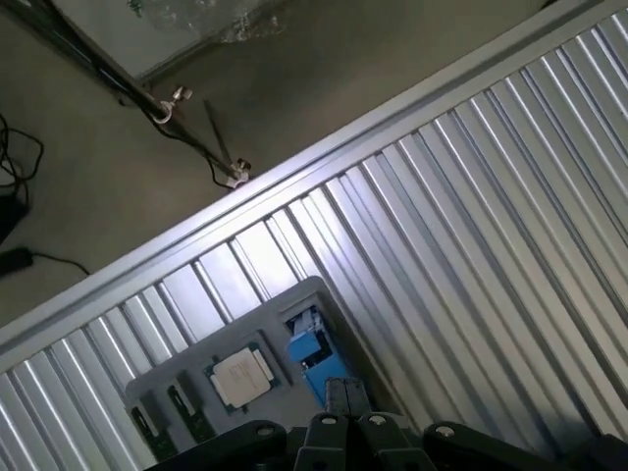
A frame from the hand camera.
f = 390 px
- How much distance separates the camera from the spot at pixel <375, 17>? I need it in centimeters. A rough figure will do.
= 124
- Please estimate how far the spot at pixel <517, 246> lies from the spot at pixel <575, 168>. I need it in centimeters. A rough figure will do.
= 9
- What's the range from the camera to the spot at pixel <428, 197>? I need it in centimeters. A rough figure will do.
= 36
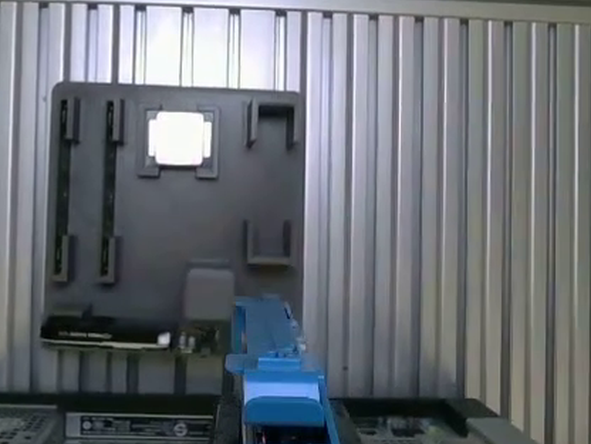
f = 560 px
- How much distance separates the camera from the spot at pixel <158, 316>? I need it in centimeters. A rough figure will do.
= 44
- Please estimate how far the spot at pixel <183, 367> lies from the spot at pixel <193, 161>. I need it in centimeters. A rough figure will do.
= 17
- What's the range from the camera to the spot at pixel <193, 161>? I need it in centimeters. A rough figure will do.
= 43
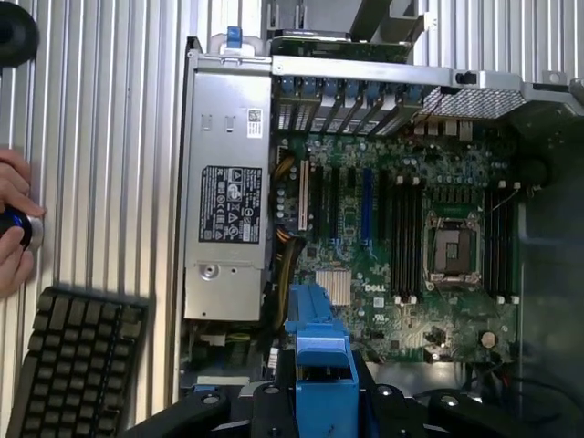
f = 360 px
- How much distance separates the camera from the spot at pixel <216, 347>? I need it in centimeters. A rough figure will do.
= 36
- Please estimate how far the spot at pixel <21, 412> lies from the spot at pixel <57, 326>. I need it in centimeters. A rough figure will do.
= 11
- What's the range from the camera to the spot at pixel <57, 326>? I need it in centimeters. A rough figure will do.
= 42
